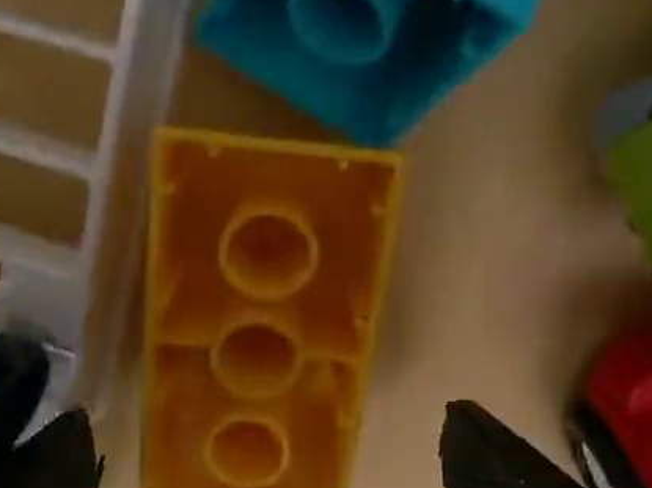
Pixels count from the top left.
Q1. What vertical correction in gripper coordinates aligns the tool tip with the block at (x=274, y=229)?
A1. 3.2cm up

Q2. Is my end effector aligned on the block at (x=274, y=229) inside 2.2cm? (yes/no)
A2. No

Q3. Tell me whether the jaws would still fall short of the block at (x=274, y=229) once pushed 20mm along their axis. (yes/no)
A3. No

